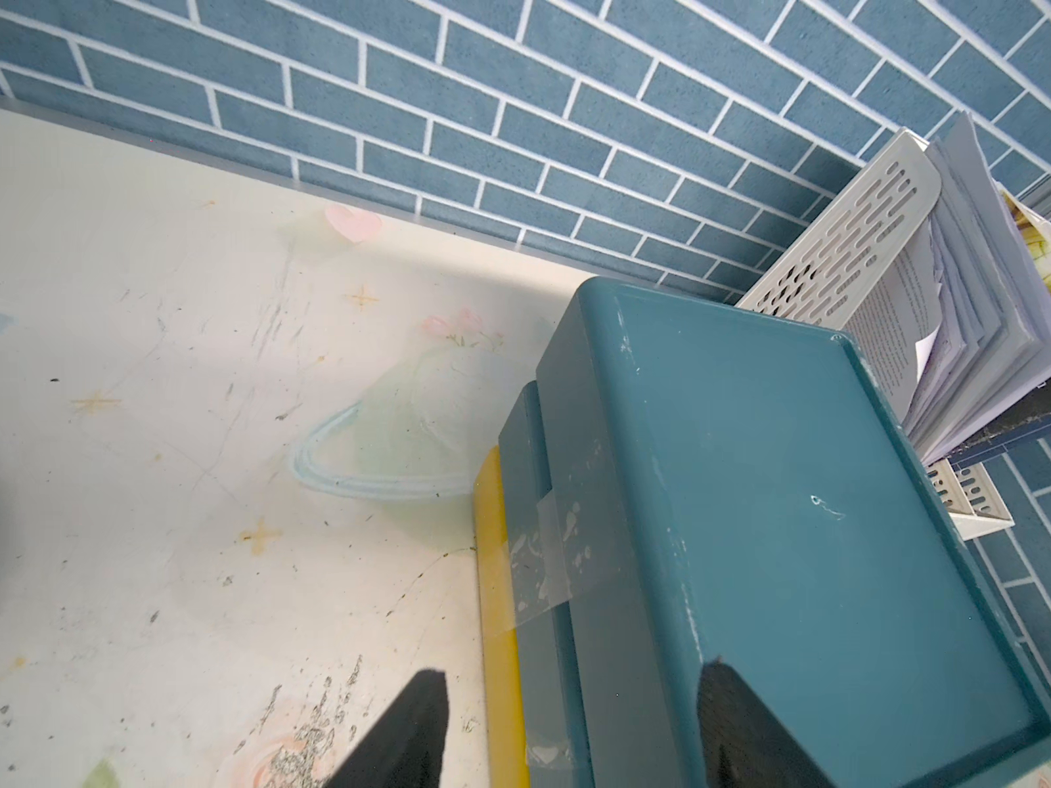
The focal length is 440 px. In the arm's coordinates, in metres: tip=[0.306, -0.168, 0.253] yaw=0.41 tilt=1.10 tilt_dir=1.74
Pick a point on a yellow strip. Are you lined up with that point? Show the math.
Yellow strip: pixel (505, 712)
Spot straight below the gripper: (411, 705)
Offset right in the picture ~ 0.049 m
Offset up in the picture ~ -0.004 m
Picture right, in the arm's axes = (cos(yaw), sin(yaw)) = (cos(0.41), sin(0.41)) = (0.917, 0.399)
Picture up, in the arm's axes = (-sin(yaw), cos(yaw)) = (-0.399, 0.917)
Move = offset right * picture right + offset up * picture up = 0.049 * (0.917, 0.399) + (-0.004) * (-0.399, 0.917) = (0.047, 0.016) m
Target = tip + move = (0.306, -0.168) + (0.047, 0.016) = (0.353, -0.152) m
Distance to move = sqrt(0.047**2 + 0.016**2) = 0.050 m
Lined up (within 0.02 m)? 0.050 >= 0.02, so no
